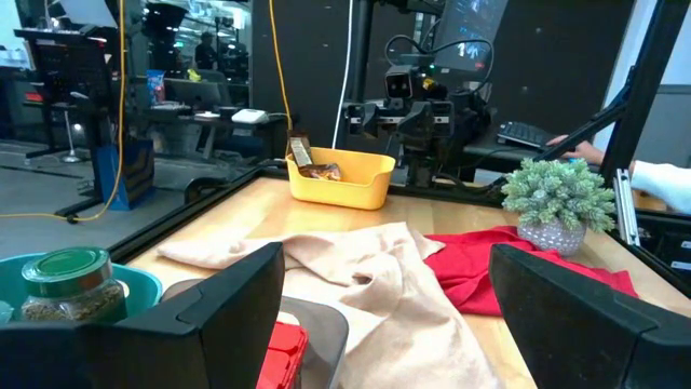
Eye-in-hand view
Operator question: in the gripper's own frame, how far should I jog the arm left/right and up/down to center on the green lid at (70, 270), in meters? 0.189 left / 0.065 down
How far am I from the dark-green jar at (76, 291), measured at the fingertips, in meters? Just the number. 0.217
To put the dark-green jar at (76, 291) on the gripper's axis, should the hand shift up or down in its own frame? down
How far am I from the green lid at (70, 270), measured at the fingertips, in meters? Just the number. 0.222
